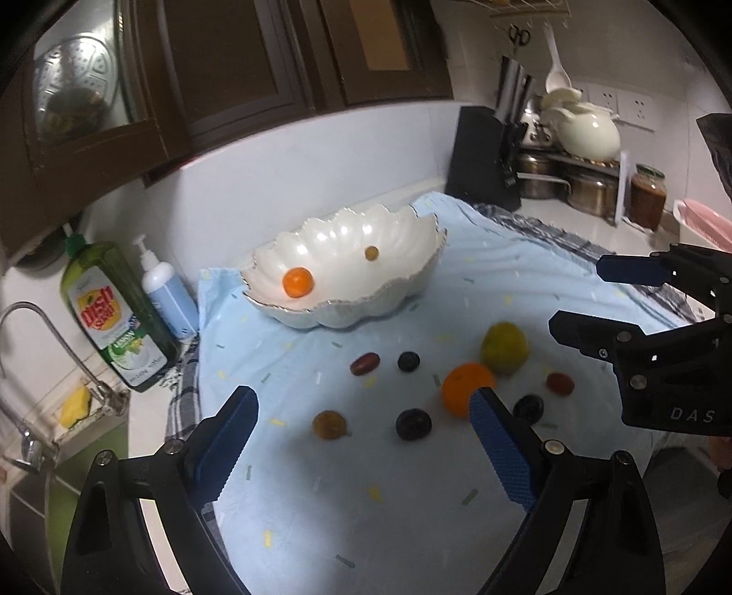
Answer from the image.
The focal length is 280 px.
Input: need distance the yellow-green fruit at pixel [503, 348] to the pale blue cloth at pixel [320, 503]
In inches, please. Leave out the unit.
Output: 7.8
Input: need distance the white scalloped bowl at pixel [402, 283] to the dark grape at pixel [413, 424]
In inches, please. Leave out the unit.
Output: 5.4
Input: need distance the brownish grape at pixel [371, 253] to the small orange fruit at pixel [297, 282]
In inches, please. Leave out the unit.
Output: 4.9
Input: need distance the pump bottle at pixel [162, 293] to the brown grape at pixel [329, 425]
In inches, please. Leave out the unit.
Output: 12.0
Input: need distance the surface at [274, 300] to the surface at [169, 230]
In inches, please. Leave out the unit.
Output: 8.5
